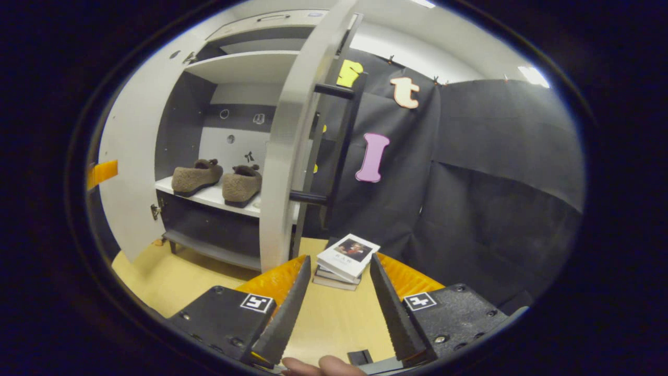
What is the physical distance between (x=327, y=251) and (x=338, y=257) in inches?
1.99

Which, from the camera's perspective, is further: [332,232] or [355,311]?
[332,232]

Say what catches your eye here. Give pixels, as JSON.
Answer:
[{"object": "pale wood-look floor", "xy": [172, 277]}]

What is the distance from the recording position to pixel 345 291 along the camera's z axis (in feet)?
1.658

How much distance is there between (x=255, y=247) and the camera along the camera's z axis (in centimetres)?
46.9

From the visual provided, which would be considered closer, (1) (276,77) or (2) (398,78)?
(1) (276,77)

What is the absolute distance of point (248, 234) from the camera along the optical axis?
0.523m

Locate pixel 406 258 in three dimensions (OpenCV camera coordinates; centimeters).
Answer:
(50.8, 52.9, 102.4)

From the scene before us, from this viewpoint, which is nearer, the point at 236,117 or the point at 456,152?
the point at 236,117

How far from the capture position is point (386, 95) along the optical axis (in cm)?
77.9

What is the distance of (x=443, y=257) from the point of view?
0.741 metres

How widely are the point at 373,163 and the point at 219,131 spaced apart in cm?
78.5

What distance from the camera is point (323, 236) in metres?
1.005

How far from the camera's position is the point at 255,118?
1.744 ft

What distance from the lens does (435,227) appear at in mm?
844

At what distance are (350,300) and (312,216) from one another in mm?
584

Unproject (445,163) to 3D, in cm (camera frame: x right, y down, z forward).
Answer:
(63.0, -18.4, 78.7)

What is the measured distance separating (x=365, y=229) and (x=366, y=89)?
3.177 ft
